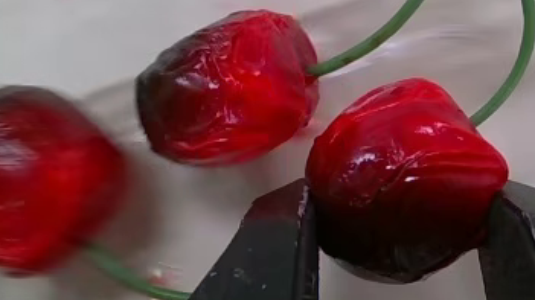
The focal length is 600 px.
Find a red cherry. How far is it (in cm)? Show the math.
Position in the image: (230, 92)
Endpoints: (146, 134), (314, 50)
Span in pixels = sqrt((314 - 146)^2 + (134 - 50)^2) = 188 px
True span: about 3.1 cm
Depth = focal length * true span / span in pixels = 600 * 3.1 / 188 = 9.9 cm
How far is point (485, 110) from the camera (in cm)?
10.5
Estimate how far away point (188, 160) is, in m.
0.096
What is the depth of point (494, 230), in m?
0.086
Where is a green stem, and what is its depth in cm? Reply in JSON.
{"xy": [102, 259], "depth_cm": 10.8}
